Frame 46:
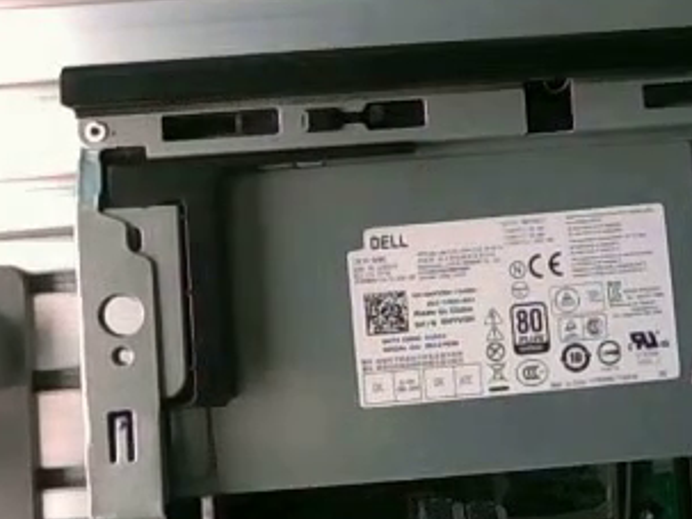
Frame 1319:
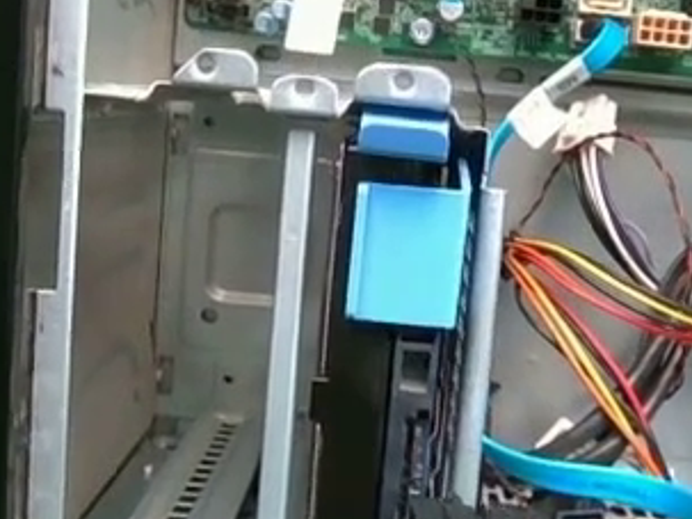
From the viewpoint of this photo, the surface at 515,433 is 13.2 inches away.
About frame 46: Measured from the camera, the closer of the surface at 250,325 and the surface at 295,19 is the surface at 250,325.
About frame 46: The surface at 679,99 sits 8.1 inches from the camera.
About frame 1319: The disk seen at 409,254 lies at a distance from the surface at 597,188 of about 5.5 inches.
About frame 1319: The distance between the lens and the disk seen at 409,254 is 6.6 inches.
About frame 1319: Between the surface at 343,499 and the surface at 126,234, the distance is 5.2 inches.
